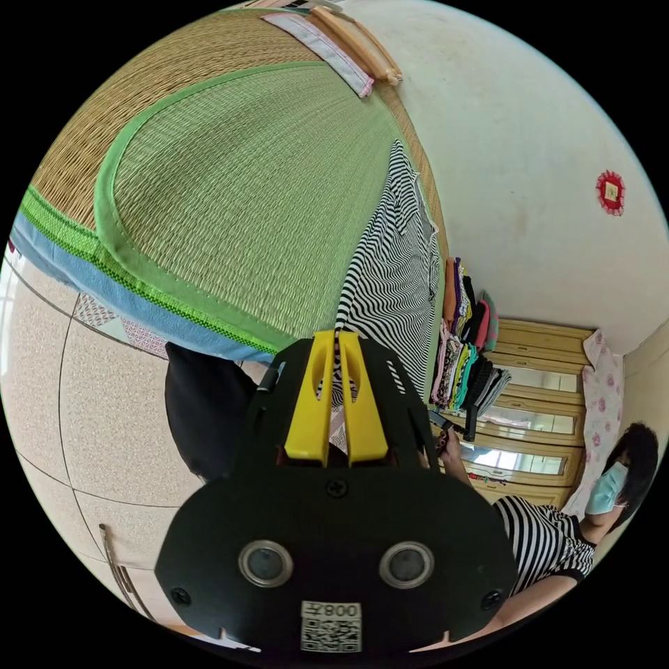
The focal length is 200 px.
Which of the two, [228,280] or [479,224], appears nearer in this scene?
[228,280]

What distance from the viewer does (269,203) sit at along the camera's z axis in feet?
0.540

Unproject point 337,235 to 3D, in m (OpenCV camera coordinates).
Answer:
(0.002, -0.146, 0.255)

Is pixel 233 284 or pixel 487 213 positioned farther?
pixel 487 213

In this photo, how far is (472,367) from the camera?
4.627 ft

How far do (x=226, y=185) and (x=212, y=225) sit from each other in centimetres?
4.4

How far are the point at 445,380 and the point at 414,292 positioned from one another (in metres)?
0.749

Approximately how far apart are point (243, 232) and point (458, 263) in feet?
4.672

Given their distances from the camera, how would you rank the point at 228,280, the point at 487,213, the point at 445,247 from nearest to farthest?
the point at 228,280 < the point at 487,213 < the point at 445,247

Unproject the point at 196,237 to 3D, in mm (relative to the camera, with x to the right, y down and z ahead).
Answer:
(-110, -80, 118)

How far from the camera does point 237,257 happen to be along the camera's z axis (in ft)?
0.490

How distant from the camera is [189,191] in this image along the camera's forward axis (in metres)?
0.102

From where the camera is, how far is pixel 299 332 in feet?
0.696

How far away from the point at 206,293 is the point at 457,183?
51.93 inches

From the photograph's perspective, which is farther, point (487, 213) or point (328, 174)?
point (487, 213)

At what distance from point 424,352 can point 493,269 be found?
122.3 centimetres

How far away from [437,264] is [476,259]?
76.2 cm

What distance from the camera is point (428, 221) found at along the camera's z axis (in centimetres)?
71.8

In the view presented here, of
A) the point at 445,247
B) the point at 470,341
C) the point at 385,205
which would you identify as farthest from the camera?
the point at 470,341

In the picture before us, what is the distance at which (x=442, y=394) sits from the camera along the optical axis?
106.6 centimetres

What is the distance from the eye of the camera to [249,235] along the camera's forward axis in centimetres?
15.5

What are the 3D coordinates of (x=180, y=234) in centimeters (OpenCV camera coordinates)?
(-11.8, -7.9, 10.7)

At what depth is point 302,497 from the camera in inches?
1.74
